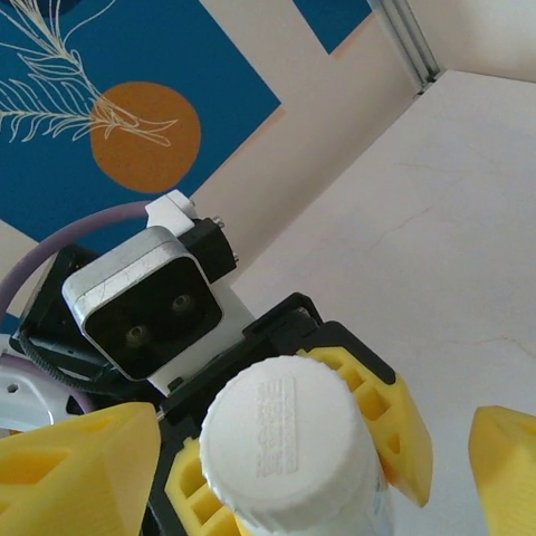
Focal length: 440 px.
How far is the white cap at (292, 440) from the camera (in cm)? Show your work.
Physical size ≈ 3.7 cm
Edge pixels: (207, 478), (358, 412)
Apparent size = √((358 - 207)² + (478 - 412)²) = 165 px
Distance from the camera = focal length × physical size / apparent size = 440 × 3.7 / 165 = 9.9 cm
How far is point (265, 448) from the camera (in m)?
0.098
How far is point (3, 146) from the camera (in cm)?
57.1
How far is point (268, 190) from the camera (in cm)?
76.3
